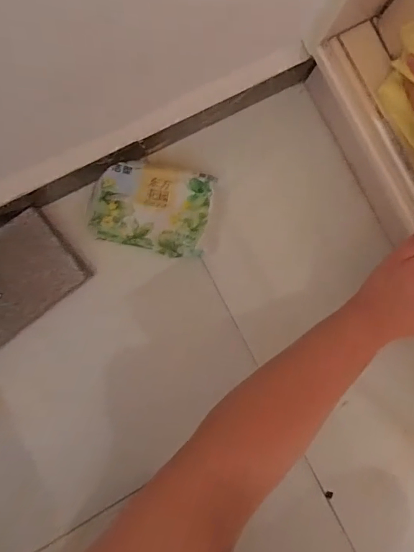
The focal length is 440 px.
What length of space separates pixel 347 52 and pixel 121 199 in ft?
0.92

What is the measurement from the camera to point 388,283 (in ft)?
1.35

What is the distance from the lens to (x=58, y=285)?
476 mm

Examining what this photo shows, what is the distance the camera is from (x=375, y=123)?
1.321 ft

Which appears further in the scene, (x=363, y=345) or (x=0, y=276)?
(x=0, y=276)

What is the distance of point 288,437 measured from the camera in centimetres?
37.3

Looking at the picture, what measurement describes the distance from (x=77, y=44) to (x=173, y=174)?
191 millimetres

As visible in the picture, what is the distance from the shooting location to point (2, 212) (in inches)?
17.80

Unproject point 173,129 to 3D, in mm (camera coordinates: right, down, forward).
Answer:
(-36, -156, 451)

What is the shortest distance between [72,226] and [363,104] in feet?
1.22

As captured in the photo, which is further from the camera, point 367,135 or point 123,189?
point 123,189

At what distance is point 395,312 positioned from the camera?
0.41m

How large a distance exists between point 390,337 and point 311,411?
10.8 centimetres

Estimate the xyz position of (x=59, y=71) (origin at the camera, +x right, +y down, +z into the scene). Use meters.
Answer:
(-0.161, -0.224, 0.464)

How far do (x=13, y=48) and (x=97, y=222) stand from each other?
0.18 m

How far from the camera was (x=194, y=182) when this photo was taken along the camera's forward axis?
0.49m

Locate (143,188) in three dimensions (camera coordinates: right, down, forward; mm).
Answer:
(-69, -98, 477)

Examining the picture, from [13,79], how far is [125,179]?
14.0 cm

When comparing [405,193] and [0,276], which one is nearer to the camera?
[405,193]

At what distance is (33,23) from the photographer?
0.41m

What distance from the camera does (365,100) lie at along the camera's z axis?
15.72 inches
